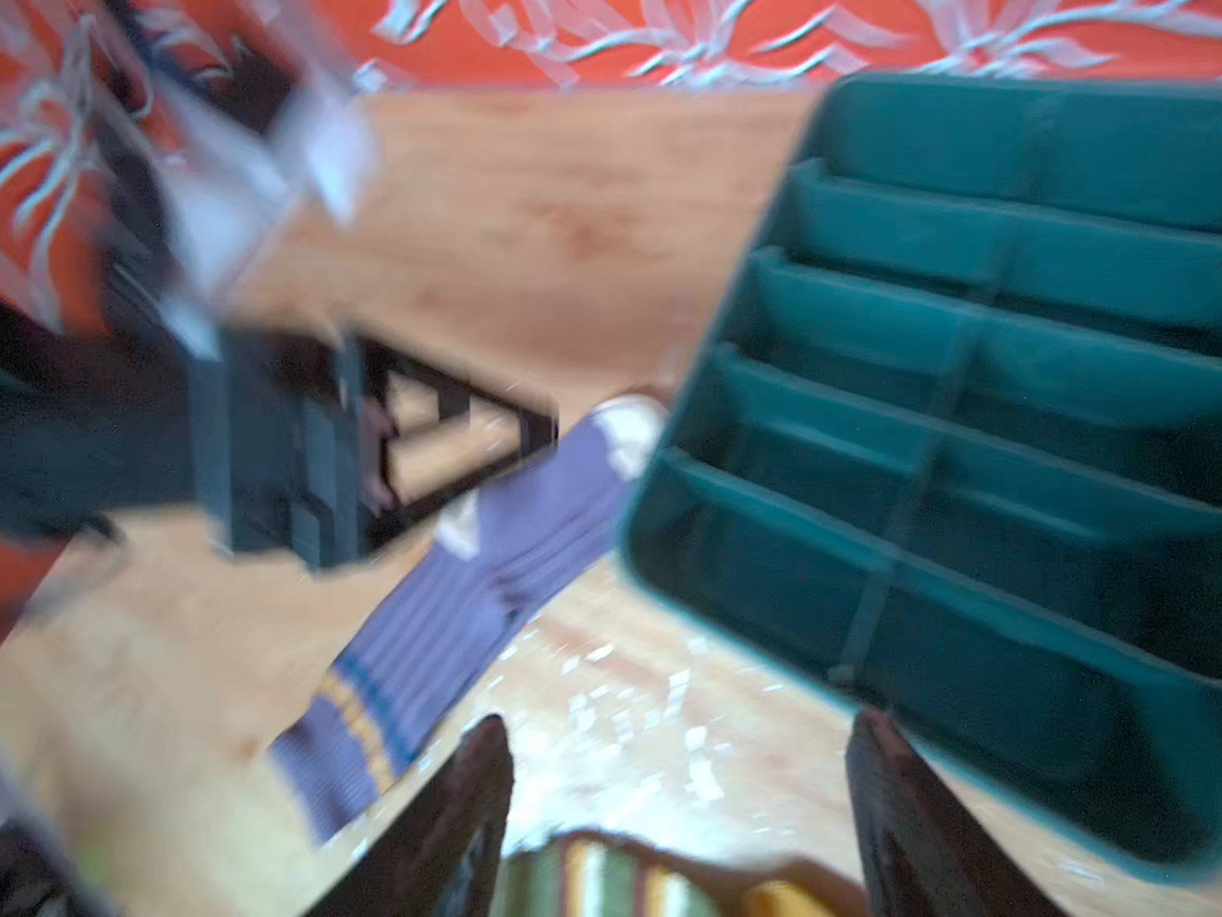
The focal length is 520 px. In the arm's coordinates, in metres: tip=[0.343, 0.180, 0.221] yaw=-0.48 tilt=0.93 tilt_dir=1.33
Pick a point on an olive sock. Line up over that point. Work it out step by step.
Olive sock: pixel (601, 877)
Spot straight below the gripper: (797, 705)
Offset right in the picture ≈ -0.108 m
Offset up in the picture ≈ -0.076 m
Picture right, in the arm's axes = (cos(yaw), sin(yaw)) = (cos(-0.48), sin(-0.48)) = (0.887, -0.462)
Picture up, in the arm's axes = (-sin(yaw), cos(yaw)) = (0.462, 0.887)
Move = offset right · picture right + offset up · picture up = -0.108 · (0.887, -0.462) + (-0.076) · (0.462, 0.887) = (-0.131, -0.018) m
Target = tip + move = (0.343, 0.180) + (-0.131, -0.018) = (0.212, 0.162) m
Distance to move = √((-0.131)² + (-0.018)²) = 0.132 m
Lined up before moving (within 0.02 m)? 0.132 ≥ 0.02, so no
